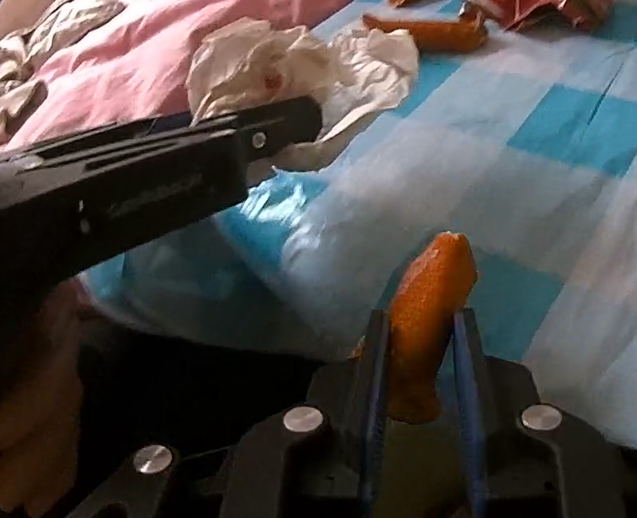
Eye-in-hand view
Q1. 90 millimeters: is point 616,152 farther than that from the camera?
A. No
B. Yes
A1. B

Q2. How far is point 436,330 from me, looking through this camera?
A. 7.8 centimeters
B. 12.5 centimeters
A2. B

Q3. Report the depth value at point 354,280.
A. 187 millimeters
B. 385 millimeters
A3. A

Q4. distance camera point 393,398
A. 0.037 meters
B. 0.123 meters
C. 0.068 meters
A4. B

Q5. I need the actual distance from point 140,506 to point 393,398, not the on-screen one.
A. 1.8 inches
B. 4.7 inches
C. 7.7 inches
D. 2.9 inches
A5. D

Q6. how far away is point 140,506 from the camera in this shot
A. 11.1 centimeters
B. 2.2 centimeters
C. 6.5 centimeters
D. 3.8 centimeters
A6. C

